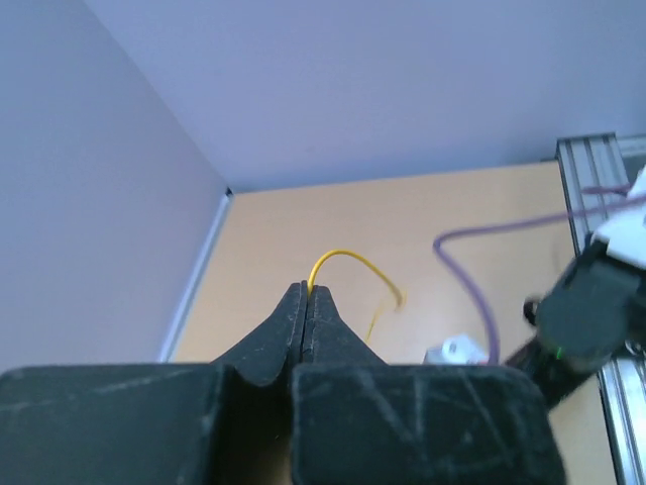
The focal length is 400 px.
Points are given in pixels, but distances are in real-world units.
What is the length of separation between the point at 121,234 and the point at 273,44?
42.5 cm

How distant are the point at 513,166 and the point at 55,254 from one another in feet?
2.714

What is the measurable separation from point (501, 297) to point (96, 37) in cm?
79.4

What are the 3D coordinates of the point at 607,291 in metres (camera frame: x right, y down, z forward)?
(0.214, 0.033, 0.298)

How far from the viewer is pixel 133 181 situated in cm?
73.1

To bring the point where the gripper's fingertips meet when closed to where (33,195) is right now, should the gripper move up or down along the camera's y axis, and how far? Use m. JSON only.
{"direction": "up", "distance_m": 0.092}

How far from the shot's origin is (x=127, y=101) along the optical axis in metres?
0.719

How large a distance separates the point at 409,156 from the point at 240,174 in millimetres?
405

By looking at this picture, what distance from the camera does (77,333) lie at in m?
0.621

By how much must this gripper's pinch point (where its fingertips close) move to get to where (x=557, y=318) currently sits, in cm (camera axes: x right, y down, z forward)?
(18.4, 3.8, 15.2)

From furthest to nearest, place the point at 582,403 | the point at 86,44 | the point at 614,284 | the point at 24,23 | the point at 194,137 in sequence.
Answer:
the point at 194,137 > the point at 86,44 > the point at 24,23 > the point at 582,403 > the point at 614,284

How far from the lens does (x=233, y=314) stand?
2.545 ft

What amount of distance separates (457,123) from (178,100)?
0.553 metres

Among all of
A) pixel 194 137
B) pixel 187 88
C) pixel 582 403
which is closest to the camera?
pixel 582 403

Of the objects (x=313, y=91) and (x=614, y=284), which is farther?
(x=313, y=91)

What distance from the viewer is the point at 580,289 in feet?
1.003

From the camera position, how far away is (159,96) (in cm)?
79.3

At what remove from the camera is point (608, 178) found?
659 mm

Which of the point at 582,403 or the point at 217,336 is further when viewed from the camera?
the point at 217,336

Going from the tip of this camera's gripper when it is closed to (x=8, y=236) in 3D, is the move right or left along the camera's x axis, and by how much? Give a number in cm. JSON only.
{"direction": "left", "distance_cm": 42.6}

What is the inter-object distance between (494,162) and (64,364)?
842 mm

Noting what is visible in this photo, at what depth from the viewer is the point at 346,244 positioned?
0.780 meters

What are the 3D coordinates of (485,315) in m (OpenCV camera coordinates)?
(0.246, 0.104, 0.609)

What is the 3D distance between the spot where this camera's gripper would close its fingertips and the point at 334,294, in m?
0.578

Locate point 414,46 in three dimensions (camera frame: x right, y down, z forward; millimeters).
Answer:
(141, -320, 624)

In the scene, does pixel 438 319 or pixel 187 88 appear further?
pixel 187 88

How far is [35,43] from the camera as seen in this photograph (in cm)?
56.9
